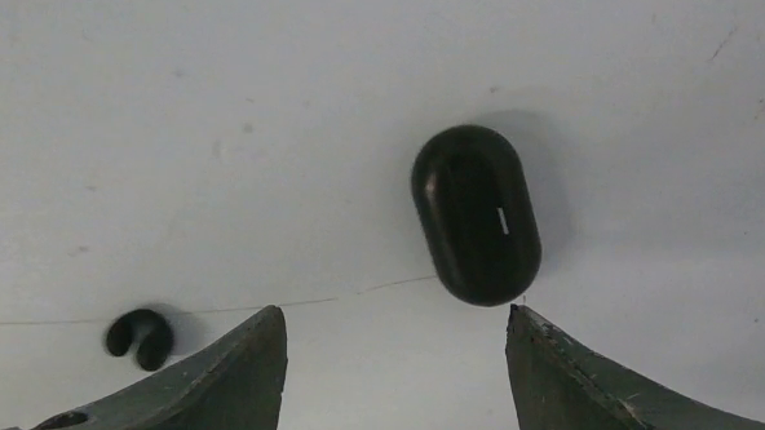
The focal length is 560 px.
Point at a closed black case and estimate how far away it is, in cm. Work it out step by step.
Pixel: (477, 213)
Edges: (452, 127), (500, 304)
Size in the image = sqrt((500 - 452)^2 + (304 - 127)^2) = 183 px
Actual size: about 6.5 cm
Depth = focal length * actual size / size in the image = 560 * 6.5 / 183 = 19.9 cm
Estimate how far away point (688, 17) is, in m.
0.19
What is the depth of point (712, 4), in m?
0.19
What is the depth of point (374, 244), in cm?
21.6
